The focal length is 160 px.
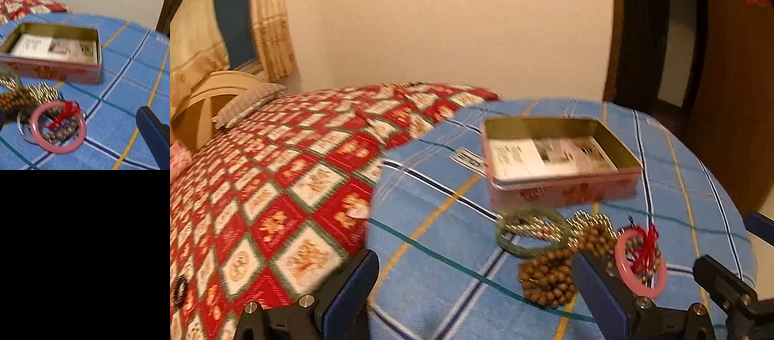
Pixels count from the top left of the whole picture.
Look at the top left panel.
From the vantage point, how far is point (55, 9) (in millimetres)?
598

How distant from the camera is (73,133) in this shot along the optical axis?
21.7 centimetres

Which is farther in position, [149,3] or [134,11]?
[134,11]

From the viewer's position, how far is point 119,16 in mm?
1343

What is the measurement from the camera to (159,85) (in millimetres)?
306

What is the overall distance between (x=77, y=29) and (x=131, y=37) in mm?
166

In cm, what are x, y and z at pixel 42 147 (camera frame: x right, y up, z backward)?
(-5.3, -8.4, -19.2)

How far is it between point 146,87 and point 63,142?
189 millimetres

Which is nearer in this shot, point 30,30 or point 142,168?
point 142,168

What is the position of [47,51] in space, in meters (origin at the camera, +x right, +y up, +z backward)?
(-0.084, 0.074, -0.346)

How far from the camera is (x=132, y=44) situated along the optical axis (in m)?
0.407

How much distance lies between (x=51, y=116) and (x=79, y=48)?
20.1 centimetres

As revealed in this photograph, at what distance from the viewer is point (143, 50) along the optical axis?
0.393 meters

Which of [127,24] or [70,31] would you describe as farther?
[127,24]

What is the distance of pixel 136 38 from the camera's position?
429mm

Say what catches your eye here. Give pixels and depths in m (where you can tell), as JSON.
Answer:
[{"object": "green bangle", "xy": [3, 78]}, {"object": "blue checked cloth", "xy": [138, 93], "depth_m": 0.287}, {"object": "open pink tin", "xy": [50, 56]}, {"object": "pink bangle", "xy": [59, 128]}, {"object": "silver bead chain", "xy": [42, 91]}]

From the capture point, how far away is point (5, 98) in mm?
202

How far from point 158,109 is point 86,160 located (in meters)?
0.156
